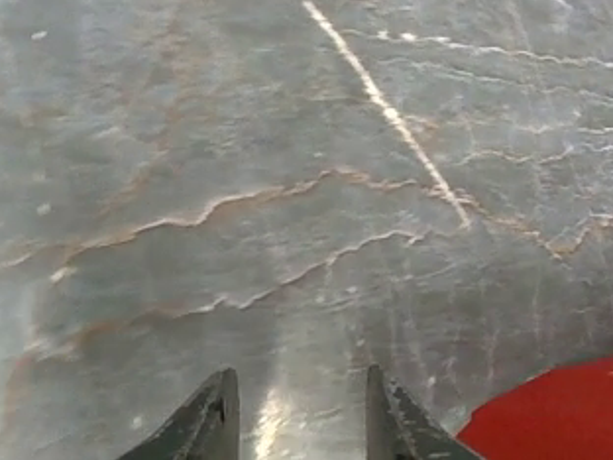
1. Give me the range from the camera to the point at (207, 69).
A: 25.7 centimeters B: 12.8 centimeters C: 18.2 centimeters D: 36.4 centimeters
C
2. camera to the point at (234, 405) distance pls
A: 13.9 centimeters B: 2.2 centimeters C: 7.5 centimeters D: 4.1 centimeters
A
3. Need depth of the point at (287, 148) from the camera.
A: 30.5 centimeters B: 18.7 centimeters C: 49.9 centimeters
B
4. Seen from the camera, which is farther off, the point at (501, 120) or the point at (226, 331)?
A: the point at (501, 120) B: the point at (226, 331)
A
